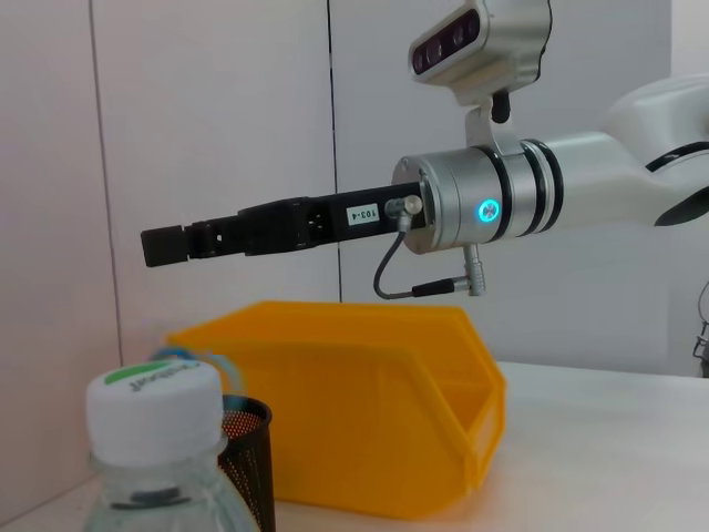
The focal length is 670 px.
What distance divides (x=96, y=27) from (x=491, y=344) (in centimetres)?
55.8

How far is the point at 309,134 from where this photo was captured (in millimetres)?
839

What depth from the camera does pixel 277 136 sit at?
77.2cm

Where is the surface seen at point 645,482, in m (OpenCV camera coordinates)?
(0.211, 0.152, 0.483)

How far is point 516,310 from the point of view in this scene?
81.7cm

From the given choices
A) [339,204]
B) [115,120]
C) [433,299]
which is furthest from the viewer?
[433,299]

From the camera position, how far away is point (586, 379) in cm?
72.5

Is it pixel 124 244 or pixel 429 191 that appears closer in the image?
pixel 429 191

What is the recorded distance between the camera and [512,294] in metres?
0.817

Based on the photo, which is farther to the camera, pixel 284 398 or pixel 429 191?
pixel 284 398

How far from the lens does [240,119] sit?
0.708m

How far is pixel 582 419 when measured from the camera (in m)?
0.610

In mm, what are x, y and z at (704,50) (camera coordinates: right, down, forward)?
(1081, -664, 2062)

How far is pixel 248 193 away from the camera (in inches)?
28.32

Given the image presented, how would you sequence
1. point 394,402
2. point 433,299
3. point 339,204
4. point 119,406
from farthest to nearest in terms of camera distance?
point 433,299 → point 394,402 → point 339,204 → point 119,406

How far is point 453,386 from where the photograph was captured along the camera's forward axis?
530 mm

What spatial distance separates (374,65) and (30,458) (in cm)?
60.3

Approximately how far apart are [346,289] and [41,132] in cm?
49.7

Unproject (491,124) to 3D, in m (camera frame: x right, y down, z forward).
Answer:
(0.076, -0.077, 0.359)

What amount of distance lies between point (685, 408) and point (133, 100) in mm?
560

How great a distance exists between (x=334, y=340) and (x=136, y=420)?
41.6 centimetres

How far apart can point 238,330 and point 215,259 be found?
0.140 m

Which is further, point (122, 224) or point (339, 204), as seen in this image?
point (122, 224)
